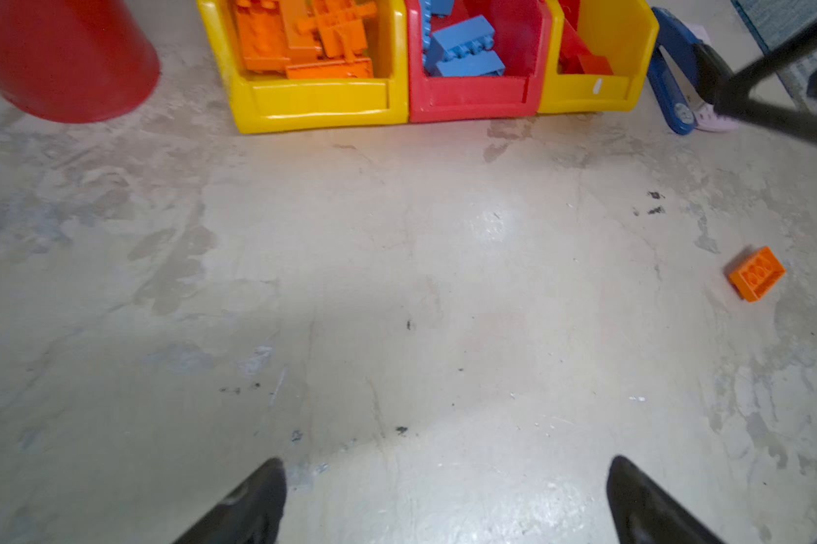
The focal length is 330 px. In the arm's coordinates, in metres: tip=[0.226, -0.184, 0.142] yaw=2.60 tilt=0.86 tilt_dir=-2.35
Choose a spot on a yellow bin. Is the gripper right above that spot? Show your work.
Yellow bin: at (273, 102)
Going straight down, the gripper lands at: (390, 443)
Offset right in the picture ≈ -0.092 m
Offset up in the picture ≈ 0.200 m
Picture right, in the arm's axes = (cos(yaw), sin(yaw)) = (cos(2.60), sin(2.60)) = (-0.857, 0.516)
Picture up, in the arm's axes = (-sin(yaw), cos(yaw)) = (-0.516, -0.857)
Move = offset right × picture right + offset up × picture up = -0.092 × (-0.857, 0.516) + 0.200 × (-0.516, -0.857) = (-0.024, -0.219) m
New position = tip + move = (0.226, -0.184) + (-0.024, -0.219) = (0.202, -0.403) m
Length of the move = √((-0.024)² + (-0.219)²) = 0.220 m
Lined up (within 0.02 m)? 0.220 ≥ 0.02, so no
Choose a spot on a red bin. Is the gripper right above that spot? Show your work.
Red bin: at (77, 68)
Going straight down, the gripper lands at: (390, 443)
Offset right in the picture ≈ -0.201 m
Offset up in the picture ≈ 0.201 m
Picture right, in the arm's axes = (cos(yaw), sin(yaw)) = (cos(2.60), sin(2.60)) = (-0.857, 0.516)
Picture up, in the arm's axes = (-sin(yaw), cos(yaw)) = (-0.516, -0.857)
Move = offset right × picture right + offset up × picture up = -0.201 × (-0.857, 0.516) + 0.201 × (-0.516, -0.857) = (0.069, -0.276) m
New position = tip + move = (0.226, -0.184) + (0.069, -0.276) = (0.295, -0.460) m
Length of the move = √(0.069² + (-0.276)²) = 0.284 m
Lined up (within 0.02 m)? 0.284 ≥ 0.02, so no
